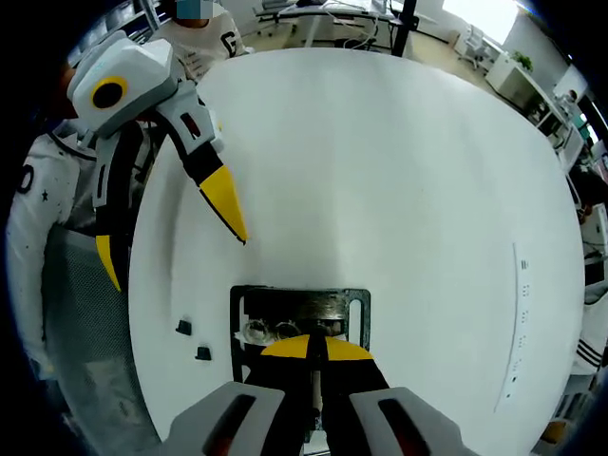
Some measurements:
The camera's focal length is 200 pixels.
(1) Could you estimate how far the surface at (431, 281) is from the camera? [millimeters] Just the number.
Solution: 193
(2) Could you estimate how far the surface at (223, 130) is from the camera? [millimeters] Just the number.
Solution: 247
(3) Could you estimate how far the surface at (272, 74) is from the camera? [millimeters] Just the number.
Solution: 281
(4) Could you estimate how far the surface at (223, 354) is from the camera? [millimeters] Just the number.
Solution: 179
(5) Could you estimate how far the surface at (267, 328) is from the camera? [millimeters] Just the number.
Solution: 144
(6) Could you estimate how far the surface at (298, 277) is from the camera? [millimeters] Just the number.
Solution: 198
